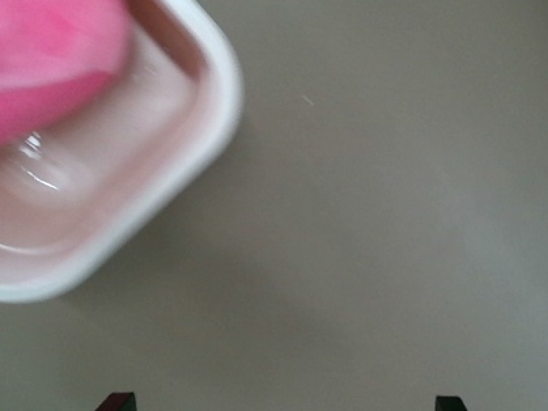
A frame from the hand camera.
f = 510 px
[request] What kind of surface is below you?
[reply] A plain, smooth grey surface
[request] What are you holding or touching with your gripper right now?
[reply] Nothing that can be seen
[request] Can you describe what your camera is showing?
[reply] A white container with a bright pink object in it sits at the upper left on a plain grey surface, with two dark tips showing at the bottom edge.
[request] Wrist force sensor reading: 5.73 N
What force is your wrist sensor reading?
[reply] My wrist force sensor reads 5.73 N.
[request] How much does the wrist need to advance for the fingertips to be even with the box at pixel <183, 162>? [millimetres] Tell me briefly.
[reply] About 193 millimetres, forward only.
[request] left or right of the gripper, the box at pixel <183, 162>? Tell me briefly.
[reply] My answer: left.
